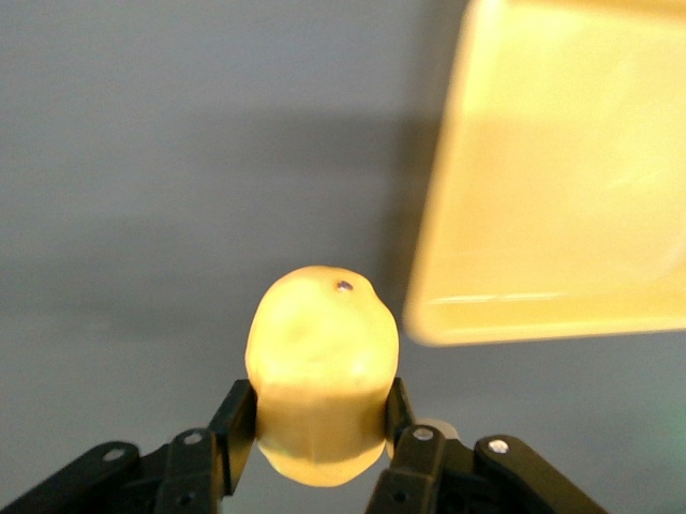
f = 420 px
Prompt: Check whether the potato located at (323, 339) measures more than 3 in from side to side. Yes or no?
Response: No.

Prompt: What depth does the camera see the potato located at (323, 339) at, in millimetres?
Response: About 139 mm.

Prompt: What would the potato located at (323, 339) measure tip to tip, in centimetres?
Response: About 8.0 cm.

